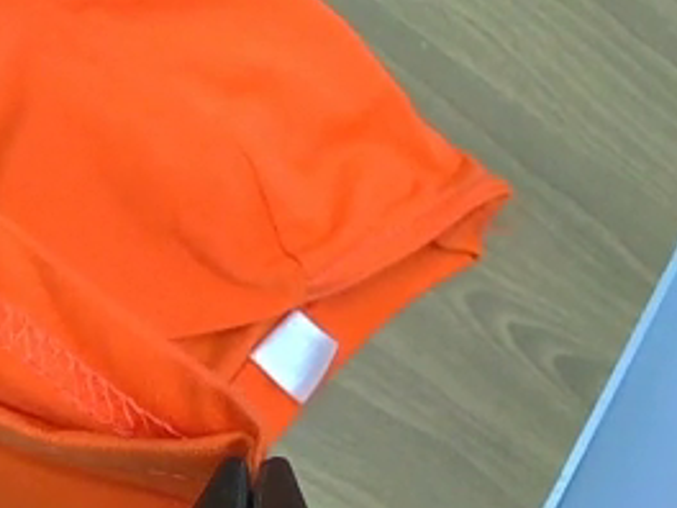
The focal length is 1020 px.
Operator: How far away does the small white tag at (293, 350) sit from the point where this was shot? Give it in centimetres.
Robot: Approx. 37.1 centimetres
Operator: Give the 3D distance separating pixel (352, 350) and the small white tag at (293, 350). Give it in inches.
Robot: Approx. 1.1 inches
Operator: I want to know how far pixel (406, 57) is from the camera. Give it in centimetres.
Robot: Approx. 40.8 centimetres
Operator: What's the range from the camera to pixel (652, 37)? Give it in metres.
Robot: Approx. 0.462 metres
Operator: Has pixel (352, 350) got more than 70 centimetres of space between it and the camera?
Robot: Nope
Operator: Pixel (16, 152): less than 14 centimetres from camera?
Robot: Nope
